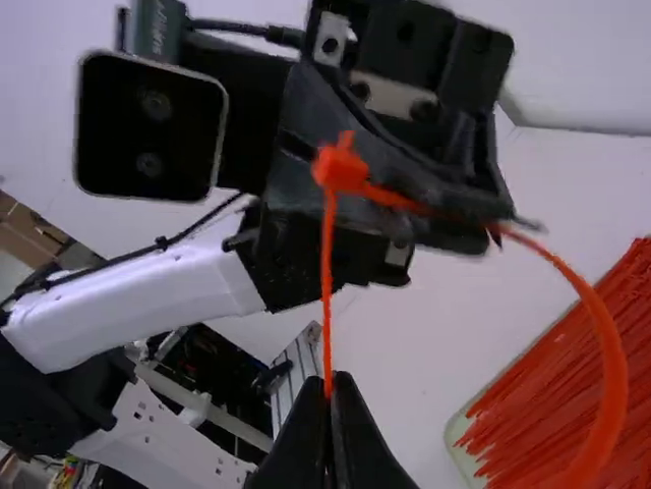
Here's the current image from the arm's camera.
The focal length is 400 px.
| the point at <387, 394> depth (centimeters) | 64.6 |
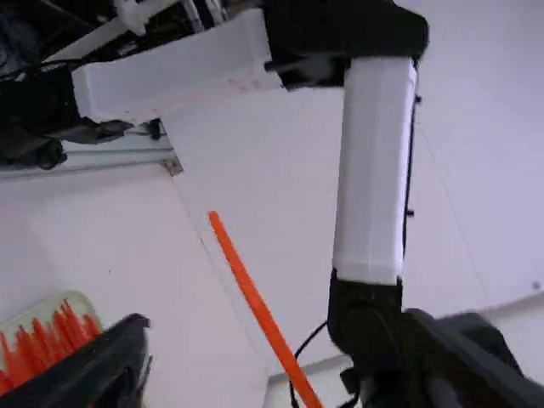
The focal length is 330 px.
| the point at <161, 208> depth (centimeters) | 74.9 |
